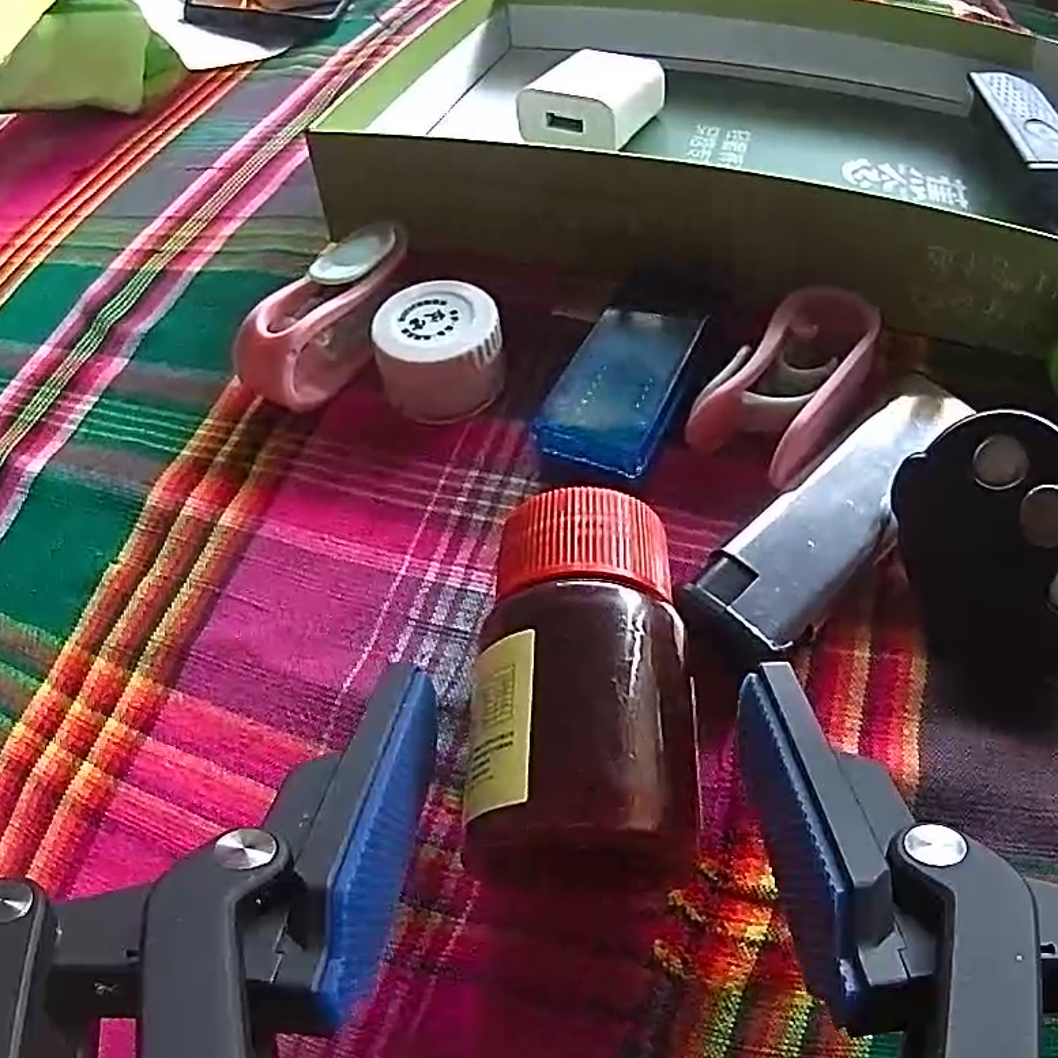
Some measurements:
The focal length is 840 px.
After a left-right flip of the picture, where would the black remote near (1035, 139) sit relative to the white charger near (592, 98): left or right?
left
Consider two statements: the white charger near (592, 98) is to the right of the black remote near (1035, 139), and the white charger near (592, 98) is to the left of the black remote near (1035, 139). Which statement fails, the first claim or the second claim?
the first claim
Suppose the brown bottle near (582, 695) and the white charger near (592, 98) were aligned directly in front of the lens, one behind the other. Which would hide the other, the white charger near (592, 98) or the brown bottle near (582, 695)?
the brown bottle
